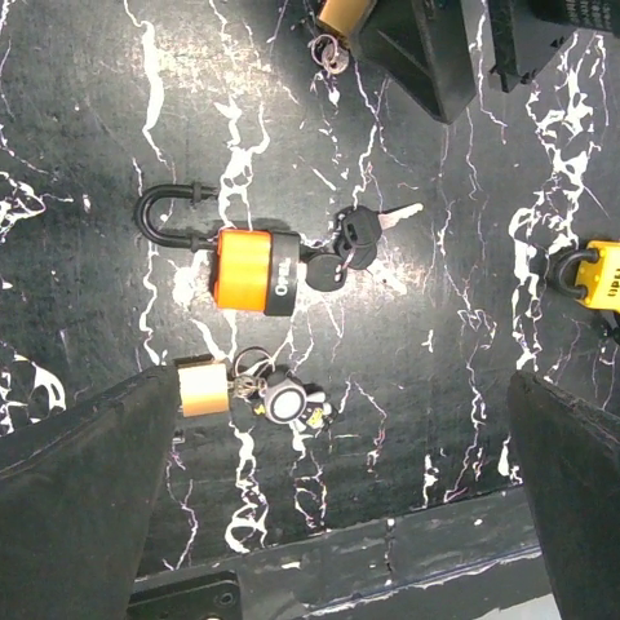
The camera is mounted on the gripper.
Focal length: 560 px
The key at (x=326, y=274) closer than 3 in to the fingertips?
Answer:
no
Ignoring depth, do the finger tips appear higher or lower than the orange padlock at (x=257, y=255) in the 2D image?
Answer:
lower
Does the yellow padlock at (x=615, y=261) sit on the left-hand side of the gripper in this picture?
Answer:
no
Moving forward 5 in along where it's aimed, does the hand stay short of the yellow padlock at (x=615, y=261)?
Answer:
yes
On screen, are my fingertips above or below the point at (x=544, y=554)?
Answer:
above
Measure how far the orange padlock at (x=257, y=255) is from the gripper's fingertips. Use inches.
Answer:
6.2
